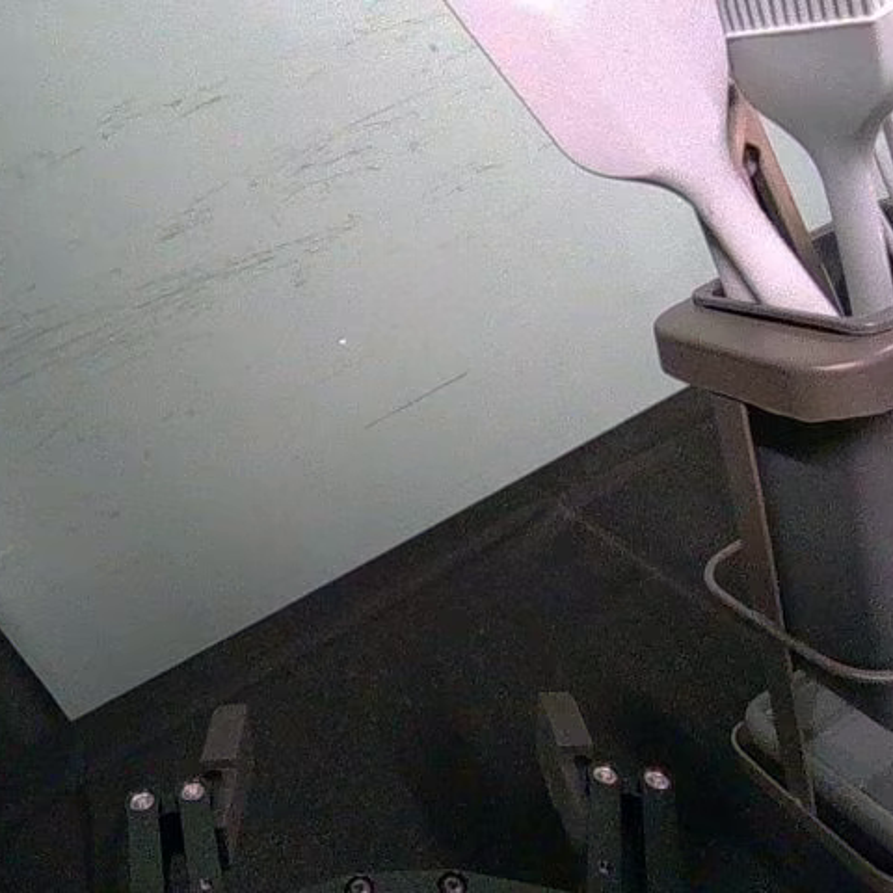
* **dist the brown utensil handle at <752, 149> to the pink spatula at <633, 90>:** 0.04m
